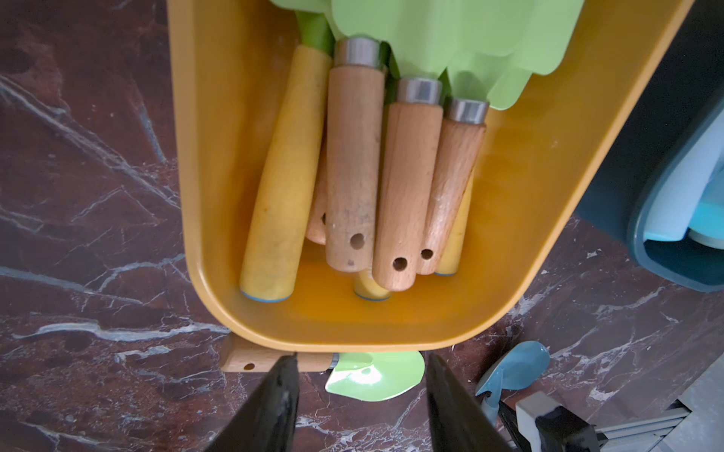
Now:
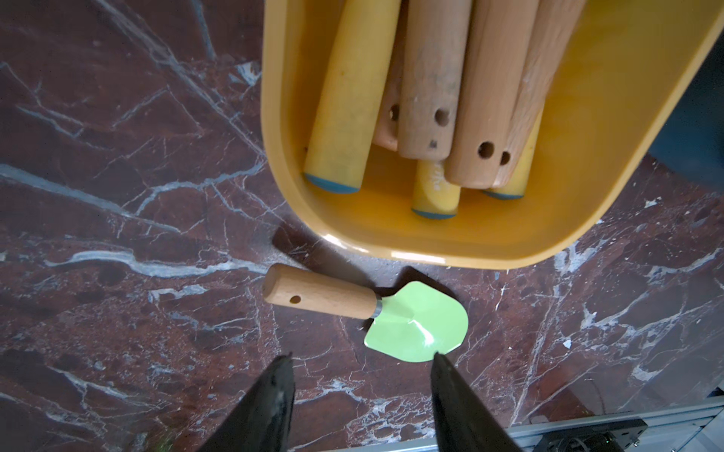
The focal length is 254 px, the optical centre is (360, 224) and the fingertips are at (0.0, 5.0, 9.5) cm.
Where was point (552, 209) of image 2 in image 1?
[483, 285]
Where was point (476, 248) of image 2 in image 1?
[414, 328]
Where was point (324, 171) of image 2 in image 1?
[253, 289]
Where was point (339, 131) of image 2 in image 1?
[265, 257]
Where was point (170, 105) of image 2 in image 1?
[125, 201]
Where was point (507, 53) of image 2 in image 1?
[411, 190]
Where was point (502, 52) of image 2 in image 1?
[407, 190]
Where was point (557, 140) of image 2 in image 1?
[484, 226]
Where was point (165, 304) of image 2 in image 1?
[132, 363]
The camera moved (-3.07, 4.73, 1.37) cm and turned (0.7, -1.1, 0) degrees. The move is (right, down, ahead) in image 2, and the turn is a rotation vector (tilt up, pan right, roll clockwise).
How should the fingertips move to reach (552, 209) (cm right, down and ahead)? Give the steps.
Match in image 1: (483, 285)
Lens distortion: small
Without the rotation = (483, 285) rotated by (-0.7, 1.1, 0) degrees = (489, 289)
Parallax in y = 289 - 209 = 80 px
Pixels from centre = 289 - 224 = 65 px
Depth = (focal length * move down - pixels from centre * move ahead) / parallax = (254 * 4.73 - 65 * 1.37) / 80 = (1201.42 - 89.05) / 80 = 1112.37 / 80 = 13.9 cm
Right of the camera = (x - centre x) * depth / focal length = (552 - 360) * 13.9 / 254 = 10.5 cm
Down from the camera = (y - centre y) * depth / focal length = (209 - 224) * 13.9 / 254 = -0.8 cm
Offset = (right, down, depth) - fingertips = (10.5, -0.8, 13.9) - (0.0, 5.0, 9.5) = (10.5, -5.8, 4.4) cm
Between the fingers? no
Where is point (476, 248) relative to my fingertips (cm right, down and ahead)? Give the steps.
Match in image 1: (414, 328)
Lens distortion: small
Without the rotation = (414, 328) rotated by (-0.7, 1.1, 0) degrees = (419, 332)
Parallax in y = 332 - 248 = 84 px
Pixels from centre = 332 - 224 = 108 px
Depth = (focal length * move down - pixels from centre * move ahead) / parallax = (254 * 4.73 - 108 * 1.37) / 84 = (1201.42 - 147.96) / 84 = 1053.46 / 84 = 12.5 cm
Right of the camera = (x - centre x) * depth / focal length = (476 - 360) * 12.5 / 254 = 5.7 cm
Down from the camera = (y - centre y) * depth / focal length = (248 - 224) * 12.5 / 254 = 1.2 cm
Offset = (right, down, depth) - fingertips = (5.7, 1.2, 12.5) - (0.0, 5.0, 9.5) = (5.7, -3.8, 3.0) cm
Between the fingers? no
